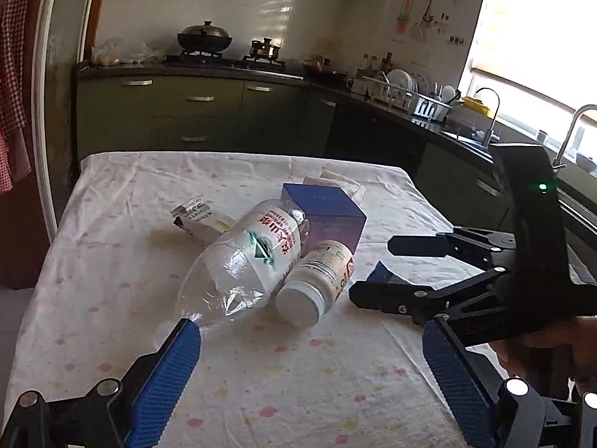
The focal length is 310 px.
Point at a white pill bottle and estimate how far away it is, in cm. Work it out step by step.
Location: (317, 279)
Edges: (293, 268), (337, 297)
Size in the image = sqrt((337 - 293)^2 + (297 - 268)^2) = 53 px
Real size ≈ 4.4 cm
Distance = focal length * real size / size in the image = 310 * 4.4 / 53 = 25.7 cm
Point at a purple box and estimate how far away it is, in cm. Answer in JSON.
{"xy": [334, 215], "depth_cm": 32.5}
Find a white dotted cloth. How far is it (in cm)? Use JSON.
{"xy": [317, 446], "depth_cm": 17.2}
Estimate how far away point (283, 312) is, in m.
0.251
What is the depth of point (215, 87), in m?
1.379
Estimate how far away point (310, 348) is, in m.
0.242
